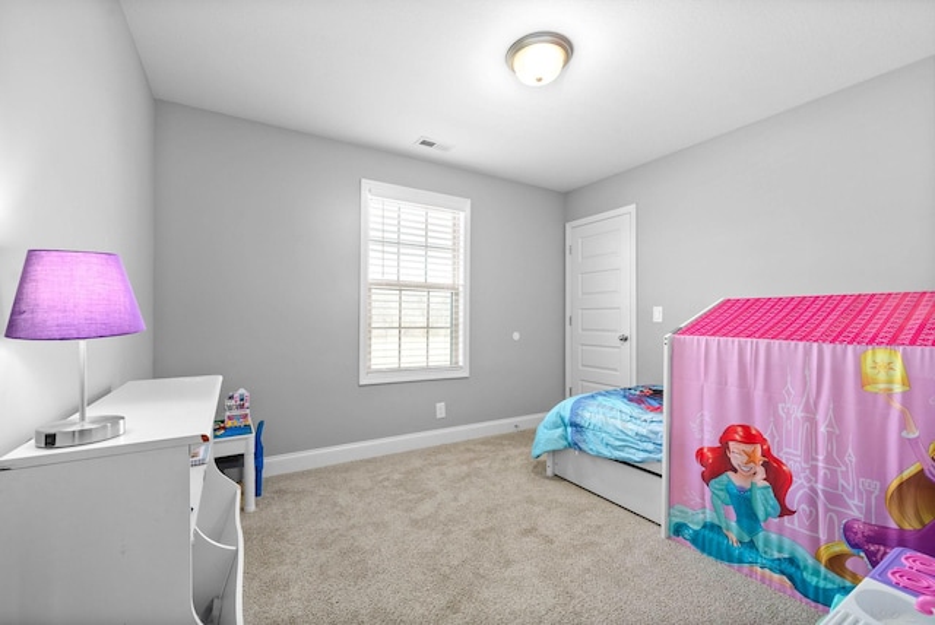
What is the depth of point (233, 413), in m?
2.53
